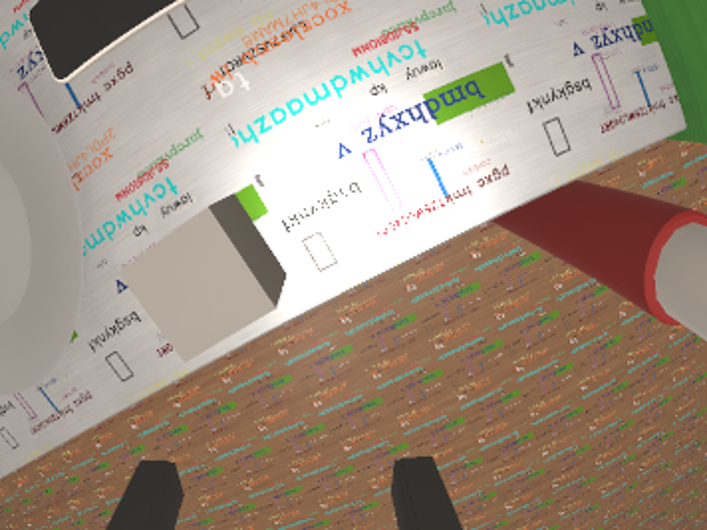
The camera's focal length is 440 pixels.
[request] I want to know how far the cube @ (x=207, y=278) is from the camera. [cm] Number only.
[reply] 20.8
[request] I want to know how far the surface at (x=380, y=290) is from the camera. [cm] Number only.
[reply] 105.2
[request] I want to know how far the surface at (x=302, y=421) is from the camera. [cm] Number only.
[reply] 114.0
